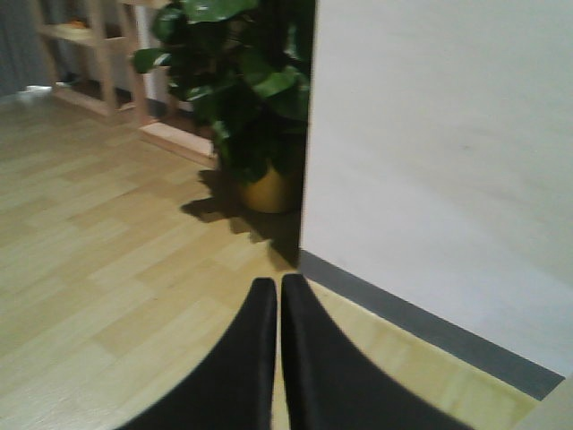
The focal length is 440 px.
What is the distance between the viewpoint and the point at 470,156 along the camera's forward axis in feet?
2.97

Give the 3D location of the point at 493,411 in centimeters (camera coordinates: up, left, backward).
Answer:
(-55.1, -55.7, -115.1)

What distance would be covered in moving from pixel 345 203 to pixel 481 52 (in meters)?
0.45

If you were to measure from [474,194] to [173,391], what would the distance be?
961 mm

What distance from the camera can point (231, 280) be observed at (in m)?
1.28

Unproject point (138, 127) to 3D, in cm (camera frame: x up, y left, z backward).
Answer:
(43.3, 86.3, -278.3)

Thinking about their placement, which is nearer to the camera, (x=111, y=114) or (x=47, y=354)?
(x=47, y=354)

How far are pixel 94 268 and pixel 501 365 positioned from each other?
51.41 inches

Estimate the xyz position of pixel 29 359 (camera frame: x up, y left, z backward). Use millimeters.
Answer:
(-453, 688, -1250)

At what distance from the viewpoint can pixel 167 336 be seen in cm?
134.2

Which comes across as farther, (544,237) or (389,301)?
(389,301)

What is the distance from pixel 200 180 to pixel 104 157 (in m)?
0.59

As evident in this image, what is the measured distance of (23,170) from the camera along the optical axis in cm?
222.1

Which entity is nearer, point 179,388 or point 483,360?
point 179,388

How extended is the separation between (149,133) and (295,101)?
165.5 cm

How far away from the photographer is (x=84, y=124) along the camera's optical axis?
2.79m

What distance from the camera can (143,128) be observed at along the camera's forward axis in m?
2.62

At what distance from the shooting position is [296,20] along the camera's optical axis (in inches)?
57.35

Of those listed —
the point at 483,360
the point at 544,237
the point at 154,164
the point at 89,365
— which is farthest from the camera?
the point at 154,164

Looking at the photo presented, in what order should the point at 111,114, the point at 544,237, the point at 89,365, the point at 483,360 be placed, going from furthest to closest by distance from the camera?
the point at 111,114
the point at 89,365
the point at 483,360
the point at 544,237

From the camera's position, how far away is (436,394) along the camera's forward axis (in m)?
1.00

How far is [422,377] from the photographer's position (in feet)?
3.39

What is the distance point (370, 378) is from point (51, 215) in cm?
205.0
